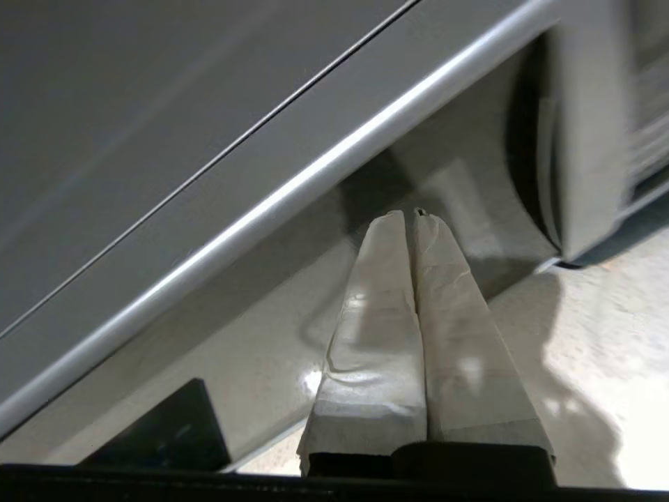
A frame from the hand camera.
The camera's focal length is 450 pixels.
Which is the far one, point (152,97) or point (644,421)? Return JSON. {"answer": "point (644,421)"}
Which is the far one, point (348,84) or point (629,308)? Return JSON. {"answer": "point (629,308)"}
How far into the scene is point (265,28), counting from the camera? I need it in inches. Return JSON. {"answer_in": 6.4}
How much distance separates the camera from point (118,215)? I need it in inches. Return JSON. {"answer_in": 6.8}
